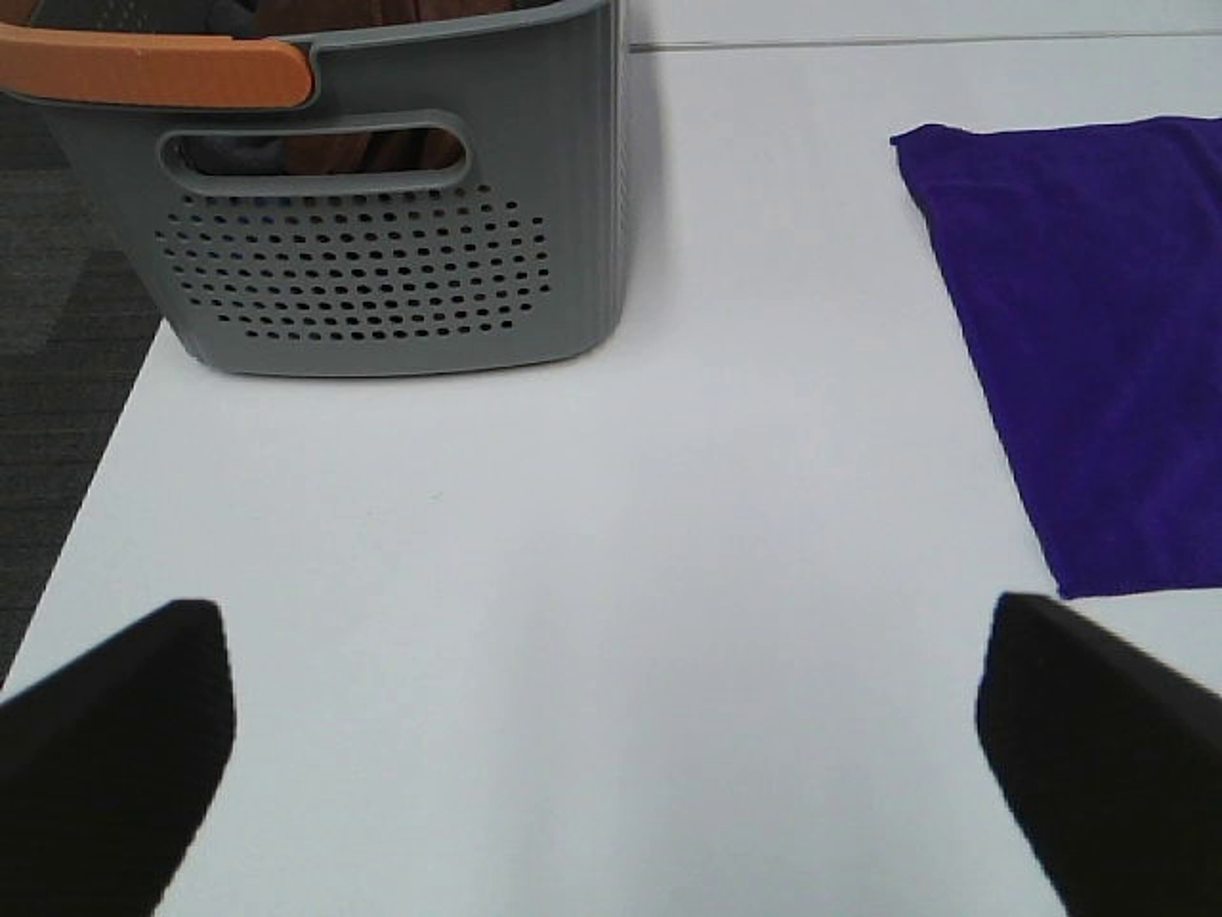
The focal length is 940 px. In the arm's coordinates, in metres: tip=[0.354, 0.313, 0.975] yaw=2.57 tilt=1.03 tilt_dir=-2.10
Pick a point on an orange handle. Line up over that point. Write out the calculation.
Orange handle: at (125, 67)
Going straight down, the gripper lands: below the image
Offset right in the image ≈ -0.170 m
Offset up in the image ≈ 0.247 m
Image right, in the arm's axes = (cos(yaw), sin(yaw)) = (cos(2.57), sin(2.57)) = (-0.841, 0.541)
Image up, in the arm's axes = (-sin(yaw), cos(yaw)) = (-0.541, -0.841)
Move = offset right · image right + offset up · image up = -0.170 · (-0.841, 0.541) + 0.247 · (-0.541, -0.841) = (0.009, -0.300) m
New position = tip + move = (0.354, 0.313) + (0.009, -0.300) = (0.363, 0.013) m
Length of the move = √(0.009² + (-0.300)²) = 0.300 m
Lined up to begin with (within 0.02 m)? 0.300 ≥ 0.02, so no
